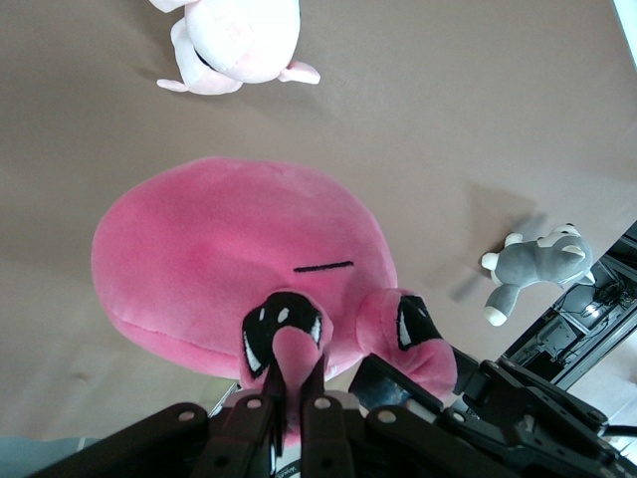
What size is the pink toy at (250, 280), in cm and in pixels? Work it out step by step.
Actual size ≈ 15.1 cm
Opposite edges: (95, 280), (396, 280)
Apparent size = 396 - 95 = 301 px
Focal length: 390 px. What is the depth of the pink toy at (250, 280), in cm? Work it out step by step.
Distance from the camera = focal length × actual size / apparent size = 390 × 15.1 / 301 = 19.6 cm
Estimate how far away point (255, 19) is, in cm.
32.7
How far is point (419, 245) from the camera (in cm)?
78.5
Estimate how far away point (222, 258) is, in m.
0.190
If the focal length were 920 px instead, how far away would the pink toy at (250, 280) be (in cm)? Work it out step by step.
Distance from the camera = focal length × actual size / apparent size = 920 × 15.1 / 301 = 46.2 cm
